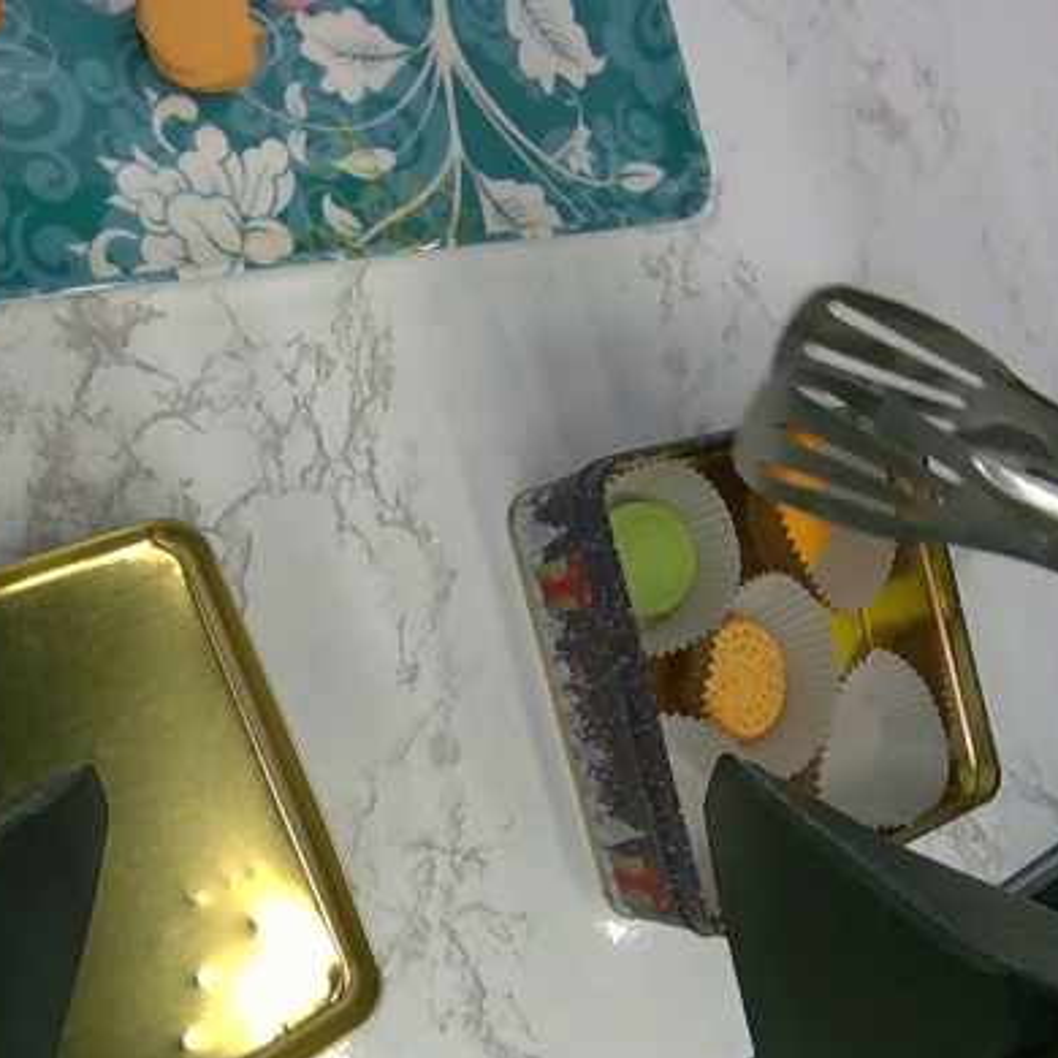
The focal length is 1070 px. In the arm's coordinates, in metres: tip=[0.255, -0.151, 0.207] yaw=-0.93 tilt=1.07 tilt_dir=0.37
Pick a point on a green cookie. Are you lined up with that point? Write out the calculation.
Green cookie: at (657, 554)
Where the gripper would land if lowered straight down: (123, 794)
Gap right in the picture ≈ 0.194 m
Gap up in the picture ≈ 0.091 m
Picture right, in the arm's axes = (cos(yaw), sin(yaw)) = (cos(-0.93), sin(-0.93)) = (0.598, -0.802)
Picture up, in the arm's axes = (-sin(yaw), cos(yaw)) = (0.802, 0.598)
Move = gap right × picture right + gap up × picture up = 0.194 × (0.598, -0.802) + 0.091 × (0.802, 0.598) = (0.189, -0.101) m
Goal = tip + move = (0.255, -0.151) + (0.189, -0.101) = (0.444, -0.252) m
Distance to move = √(0.189² + (-0.101)²) = 0.214 m
Lined up (within 0.02 m)? 0.214 ≥ 0.02, so no
